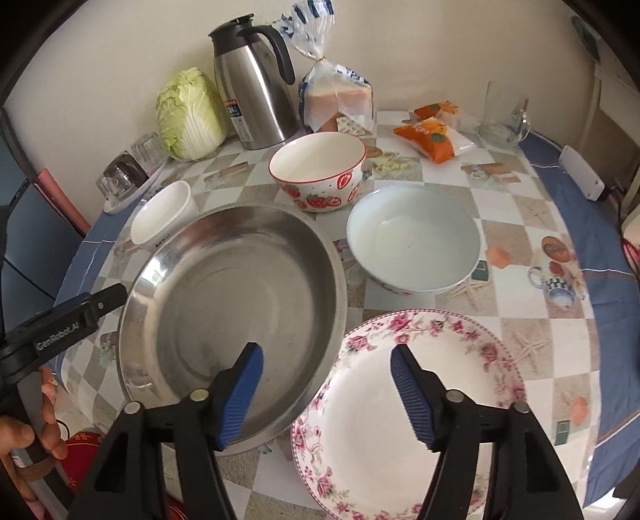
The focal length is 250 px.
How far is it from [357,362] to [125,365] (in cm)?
21.7

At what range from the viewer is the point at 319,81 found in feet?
0.950

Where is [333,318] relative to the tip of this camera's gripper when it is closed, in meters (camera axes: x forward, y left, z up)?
(0.028, -0.005, 0.013)

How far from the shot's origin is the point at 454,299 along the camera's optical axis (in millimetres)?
207

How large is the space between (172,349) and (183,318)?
0.113 ft

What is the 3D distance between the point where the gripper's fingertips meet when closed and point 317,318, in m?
0.057

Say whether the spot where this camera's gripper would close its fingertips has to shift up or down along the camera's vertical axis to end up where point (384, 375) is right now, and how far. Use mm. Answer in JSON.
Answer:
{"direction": "down", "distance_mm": 38}

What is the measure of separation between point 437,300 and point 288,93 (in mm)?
443

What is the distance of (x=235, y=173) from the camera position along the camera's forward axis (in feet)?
1.254

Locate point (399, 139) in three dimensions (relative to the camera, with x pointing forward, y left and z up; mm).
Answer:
(350, -126, 239)

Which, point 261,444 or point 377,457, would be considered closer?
point 261,444

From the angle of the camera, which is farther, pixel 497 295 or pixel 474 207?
pixel 474 207

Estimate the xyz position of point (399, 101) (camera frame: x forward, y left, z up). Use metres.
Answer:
(0.404, -0.160, 0.386)

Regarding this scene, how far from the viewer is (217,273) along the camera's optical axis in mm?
236

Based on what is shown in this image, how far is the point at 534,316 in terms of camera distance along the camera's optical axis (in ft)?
0.579

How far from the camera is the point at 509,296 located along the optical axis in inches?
7.63

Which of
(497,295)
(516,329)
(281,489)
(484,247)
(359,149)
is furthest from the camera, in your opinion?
(359,149)

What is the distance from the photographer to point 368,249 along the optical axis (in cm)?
21.3

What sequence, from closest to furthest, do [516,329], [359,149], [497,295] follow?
1. [516,329]
2. [497,295]
3. [359,149]

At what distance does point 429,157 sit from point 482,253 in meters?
0.169

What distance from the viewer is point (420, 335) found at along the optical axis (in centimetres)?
18.6

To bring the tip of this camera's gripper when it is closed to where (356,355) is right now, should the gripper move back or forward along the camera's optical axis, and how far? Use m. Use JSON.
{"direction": "forward", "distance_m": 0.057}

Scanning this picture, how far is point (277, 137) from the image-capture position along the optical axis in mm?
404

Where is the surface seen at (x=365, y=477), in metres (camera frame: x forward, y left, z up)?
(0.142, -0.031, -0.149)

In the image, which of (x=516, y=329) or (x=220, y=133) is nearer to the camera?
(x=516, y=329)

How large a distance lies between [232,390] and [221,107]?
545 millimetres

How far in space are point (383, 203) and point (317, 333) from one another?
0.443ft
